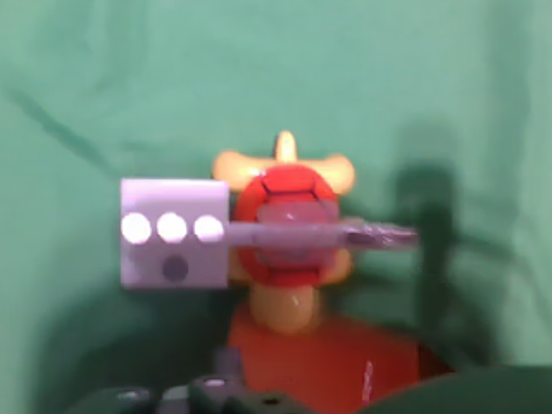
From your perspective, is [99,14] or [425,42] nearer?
[99,14]

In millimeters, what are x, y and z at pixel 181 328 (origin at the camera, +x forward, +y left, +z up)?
(332, 40, -52)

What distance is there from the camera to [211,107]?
321 millimetres

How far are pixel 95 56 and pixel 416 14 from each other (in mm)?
133

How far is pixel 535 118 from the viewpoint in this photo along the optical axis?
340 mm

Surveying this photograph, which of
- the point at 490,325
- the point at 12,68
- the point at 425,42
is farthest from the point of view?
the point at 490,325

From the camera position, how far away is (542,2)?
33.3cm

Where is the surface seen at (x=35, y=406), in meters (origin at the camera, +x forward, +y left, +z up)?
(0.327, 0.102, -0.085)

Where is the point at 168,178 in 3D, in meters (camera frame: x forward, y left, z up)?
(0.322, 0.045, 0.012)

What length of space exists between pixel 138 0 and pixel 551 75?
17.4 centimetres

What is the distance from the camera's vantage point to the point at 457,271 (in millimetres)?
345

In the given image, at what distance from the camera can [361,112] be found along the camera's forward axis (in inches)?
12.97

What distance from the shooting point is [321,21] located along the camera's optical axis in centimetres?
32.2

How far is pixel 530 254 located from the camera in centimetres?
34.8

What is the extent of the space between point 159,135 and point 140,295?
0.225 ft

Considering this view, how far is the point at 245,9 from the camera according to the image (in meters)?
0.32

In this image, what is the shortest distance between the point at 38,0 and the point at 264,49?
9.3 centimetres

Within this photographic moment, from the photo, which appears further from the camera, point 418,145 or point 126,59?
point 418,145

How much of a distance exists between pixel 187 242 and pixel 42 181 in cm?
7.1

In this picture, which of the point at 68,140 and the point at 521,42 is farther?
the point at 521,42

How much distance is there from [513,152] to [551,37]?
0.163ft

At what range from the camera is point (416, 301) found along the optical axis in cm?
34.4

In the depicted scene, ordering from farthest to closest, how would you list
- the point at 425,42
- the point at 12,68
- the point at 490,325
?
1. the point at 490,325
2. the point at 425,42
3. the point at 12,68
